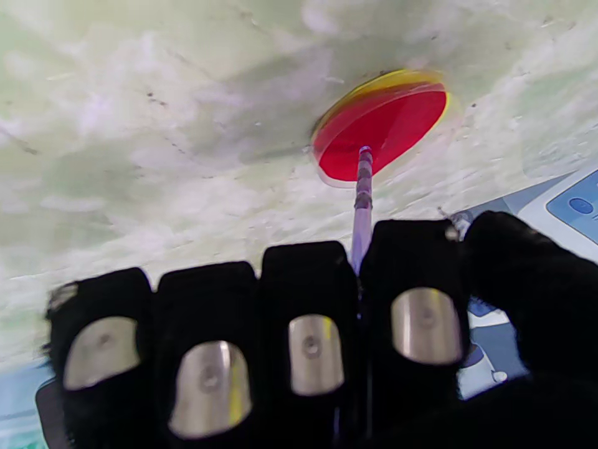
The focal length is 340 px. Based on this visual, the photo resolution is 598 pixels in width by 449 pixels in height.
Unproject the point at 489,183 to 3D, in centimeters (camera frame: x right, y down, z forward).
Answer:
(21.1, -4.6, 36.9)

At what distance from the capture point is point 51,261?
21.6cm

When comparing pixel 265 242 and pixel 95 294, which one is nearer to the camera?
pixel 95 294

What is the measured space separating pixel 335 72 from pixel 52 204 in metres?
0.15

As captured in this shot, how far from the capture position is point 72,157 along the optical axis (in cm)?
14.3

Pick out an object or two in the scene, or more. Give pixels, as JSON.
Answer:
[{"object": "glass rod", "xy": [362, 206]}]

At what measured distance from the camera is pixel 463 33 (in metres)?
0.15

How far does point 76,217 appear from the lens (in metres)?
0.18

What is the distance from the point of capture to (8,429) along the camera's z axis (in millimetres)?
517

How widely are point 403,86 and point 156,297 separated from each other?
0.464 feet

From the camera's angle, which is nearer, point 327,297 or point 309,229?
point 327,297

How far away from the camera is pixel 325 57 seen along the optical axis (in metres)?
0.14

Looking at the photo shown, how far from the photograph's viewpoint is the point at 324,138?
176mm

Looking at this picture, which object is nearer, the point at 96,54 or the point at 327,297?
the point at 327,297

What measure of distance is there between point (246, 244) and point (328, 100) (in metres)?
0.17

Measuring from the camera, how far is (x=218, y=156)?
0.17m

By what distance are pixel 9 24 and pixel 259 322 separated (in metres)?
0.10

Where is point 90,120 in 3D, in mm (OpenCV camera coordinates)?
(-77, -39, 129)
